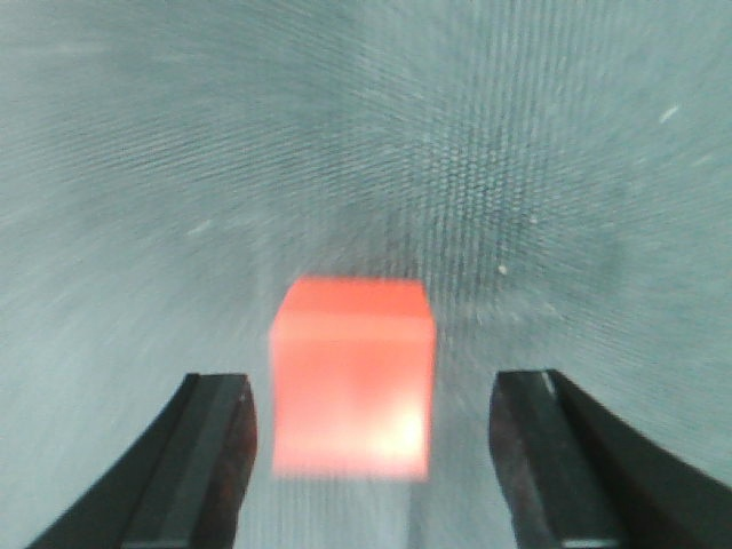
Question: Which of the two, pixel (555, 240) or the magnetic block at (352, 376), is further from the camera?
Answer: pixel (555, 240)

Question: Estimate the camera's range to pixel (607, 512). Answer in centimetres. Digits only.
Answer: 7.4

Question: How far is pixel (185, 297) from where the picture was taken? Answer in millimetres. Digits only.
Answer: 161

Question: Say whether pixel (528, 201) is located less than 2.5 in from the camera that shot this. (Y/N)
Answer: N.

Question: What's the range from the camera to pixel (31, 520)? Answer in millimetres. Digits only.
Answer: 183

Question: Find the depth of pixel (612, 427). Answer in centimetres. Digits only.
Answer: 8.8

